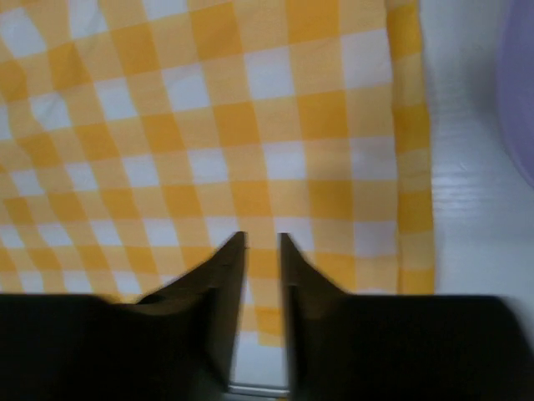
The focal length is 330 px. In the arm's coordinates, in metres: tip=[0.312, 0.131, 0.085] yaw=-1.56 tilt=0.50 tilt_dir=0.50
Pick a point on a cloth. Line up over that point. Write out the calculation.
Cloth: at (169, 125)
Spot straight below the gripper: (291, 186)
Gap right in the image ≈ -0.080 m
Gap up in the image ≈ 0.034 m
Image right, in the arm's axes = (cos(yaw), sin(yaw)) = (cos(-1.56), sin(-1.56)) = (0.011, -1.000)
Image up, in the arm's axes = (-sin(yaw), cos(yaw)) = (1.000, 0.011)
Move = gap right · image right + gap up · image up = -0.080 · (0.011, -1.000) + 0.034 · (1.000, 0.011) = (0.033, 0.080) m
Target = tip + move = (0.312, 0.131) + (0.033, 0.080) = (0.345, 0.211) m
Distance to move = √(0.033² + 0.080²) = 0.087 m
Already lined up (within 0.02 m)? 0.087 ≥ 0.02, so no
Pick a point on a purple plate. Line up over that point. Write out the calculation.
Purple plate: at (516, 53)
Spot straight below the gripper: (291, 186)
Gap right in the image ≈ 0.106 m
Gap up in the image ≈ 0.078 m
Image right, in the arm's axes = (cos(yaw), sin(yaw)) = (cos(-1.56), sin(-1.56)) = (0.011, -1.000)
Image up, in the arm's axes = (-sin(yaw), cos(yaw)) = (1.000, 0.011)
Move = gap right · image right + gap up · image up = 0.106 · (0.011, -1.000) + 0.078 · (1.000, 0.011) = (0.079, -0.105) m
Target = tip + move = (0.312, 0.131) + (0.079, -0.105) = (0.391, 0.026) m
Distance to move = √(0.079² + (-0.105)²) = 0.131 m
Already lined up (within 0.02 m)? 0.131 ≥ 0.02, so no
